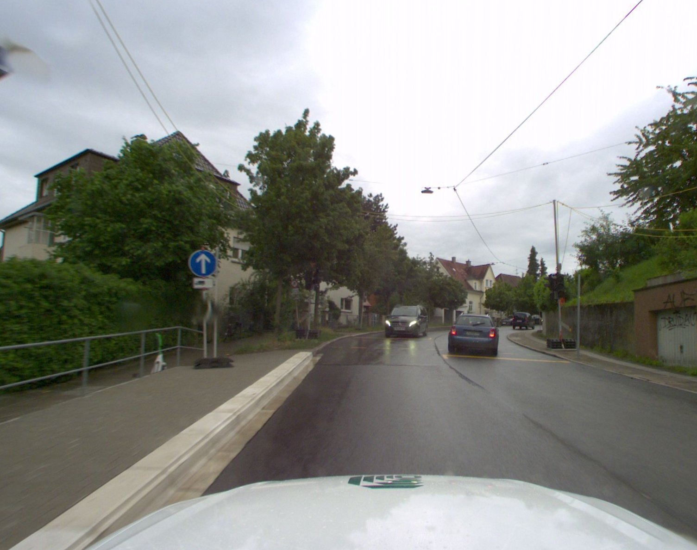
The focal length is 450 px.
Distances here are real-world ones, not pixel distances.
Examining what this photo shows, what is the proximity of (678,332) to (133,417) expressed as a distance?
14.8m

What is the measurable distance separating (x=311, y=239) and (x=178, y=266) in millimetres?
4998

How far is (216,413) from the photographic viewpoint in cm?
553

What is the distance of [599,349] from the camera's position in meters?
17.2

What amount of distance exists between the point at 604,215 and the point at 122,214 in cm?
2349

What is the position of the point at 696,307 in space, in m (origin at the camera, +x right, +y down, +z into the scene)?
(10.11, 0.92, 12.31)

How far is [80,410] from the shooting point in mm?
5742

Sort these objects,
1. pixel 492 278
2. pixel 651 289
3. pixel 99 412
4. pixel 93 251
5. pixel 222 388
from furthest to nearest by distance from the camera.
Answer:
pixel 492 278, pixel 93 251, pixel 651 289, pixel 222 388, pixel 99 412

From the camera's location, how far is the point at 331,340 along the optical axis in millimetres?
18998

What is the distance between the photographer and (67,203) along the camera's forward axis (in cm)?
1842

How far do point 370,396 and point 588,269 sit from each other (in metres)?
25.3

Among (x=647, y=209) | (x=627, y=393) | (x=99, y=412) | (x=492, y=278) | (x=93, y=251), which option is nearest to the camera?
(x=99, y=412)

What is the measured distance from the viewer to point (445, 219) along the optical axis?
18.7 meters

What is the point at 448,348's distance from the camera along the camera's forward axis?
50.1 feet

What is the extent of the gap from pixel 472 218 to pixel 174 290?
11.8 metres

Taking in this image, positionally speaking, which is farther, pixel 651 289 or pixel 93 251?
pixel 93 251

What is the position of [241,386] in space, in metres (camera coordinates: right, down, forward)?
(-1.75, 1.84, 7.46)

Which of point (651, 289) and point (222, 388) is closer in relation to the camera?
point (222, 388)

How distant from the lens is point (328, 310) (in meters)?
41.5

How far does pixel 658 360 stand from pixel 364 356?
9411 mm

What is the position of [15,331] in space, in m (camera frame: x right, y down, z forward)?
(-5.91, 1.03, 8.41)

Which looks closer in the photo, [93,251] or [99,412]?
[99,412]

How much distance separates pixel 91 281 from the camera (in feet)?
35.1
